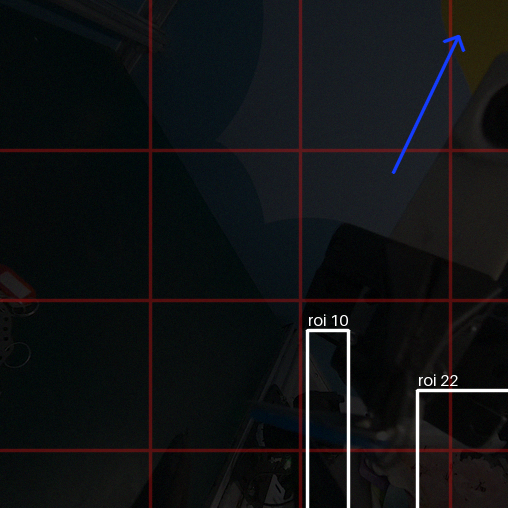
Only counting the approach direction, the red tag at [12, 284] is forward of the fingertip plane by 0.203 m.
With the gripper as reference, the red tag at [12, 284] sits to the left.
